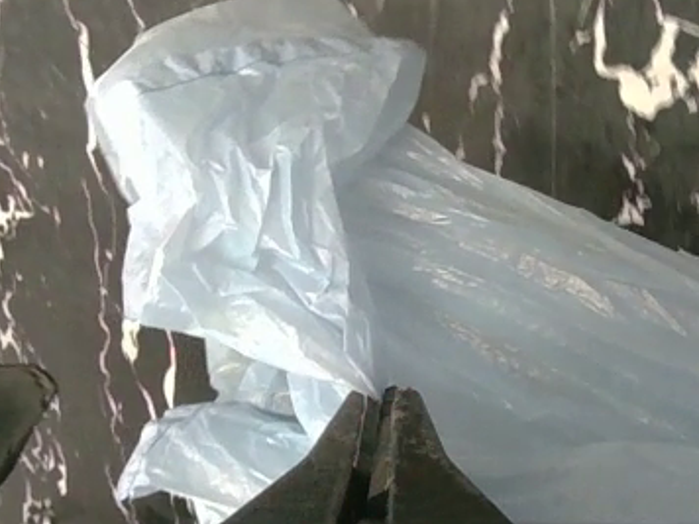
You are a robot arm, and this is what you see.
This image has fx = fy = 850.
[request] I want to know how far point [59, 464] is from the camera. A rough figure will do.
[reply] approx. 0.46 meters
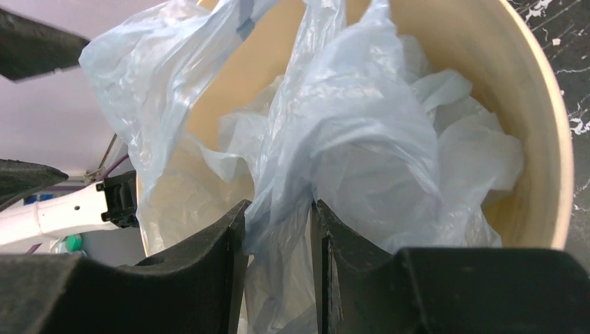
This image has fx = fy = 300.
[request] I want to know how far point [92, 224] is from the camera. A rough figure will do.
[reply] approx. 0.42 meters
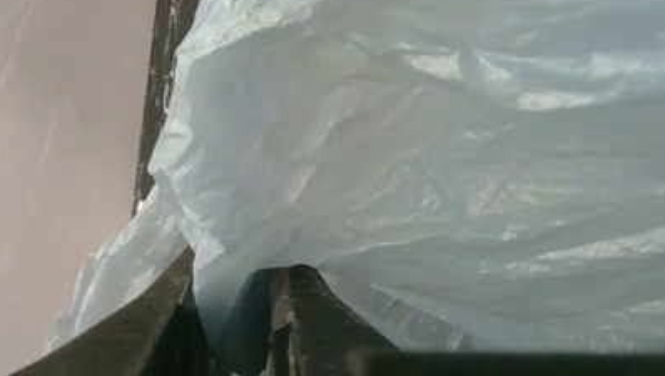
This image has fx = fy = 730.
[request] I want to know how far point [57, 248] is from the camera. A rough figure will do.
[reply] approx. 0.77 meters
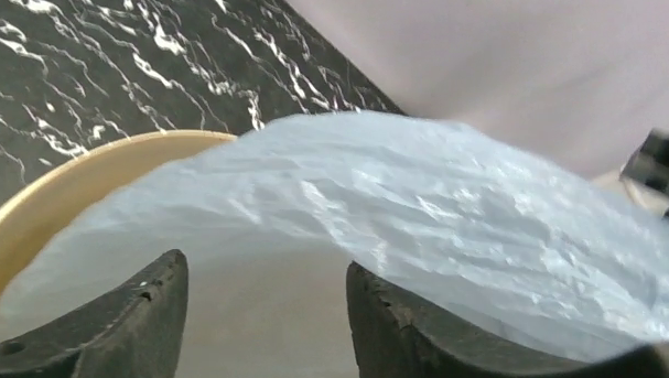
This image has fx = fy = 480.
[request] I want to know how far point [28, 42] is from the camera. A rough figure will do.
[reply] approx. 0.44 meters
